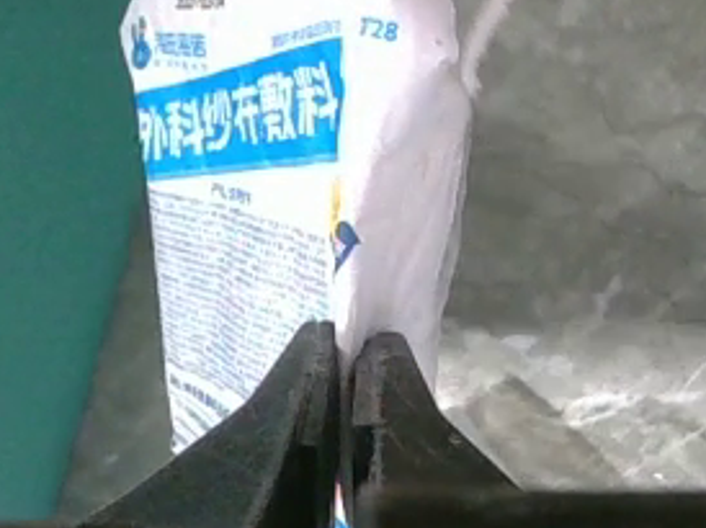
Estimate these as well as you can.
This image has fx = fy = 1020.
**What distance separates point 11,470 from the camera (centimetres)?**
27.0 centimetres

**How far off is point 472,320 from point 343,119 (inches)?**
4.4 inches

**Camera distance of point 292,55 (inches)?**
5.7 inches

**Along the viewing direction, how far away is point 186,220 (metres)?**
0.185 metres

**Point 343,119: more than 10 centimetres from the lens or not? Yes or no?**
Yes

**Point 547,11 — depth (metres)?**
0.220 metres

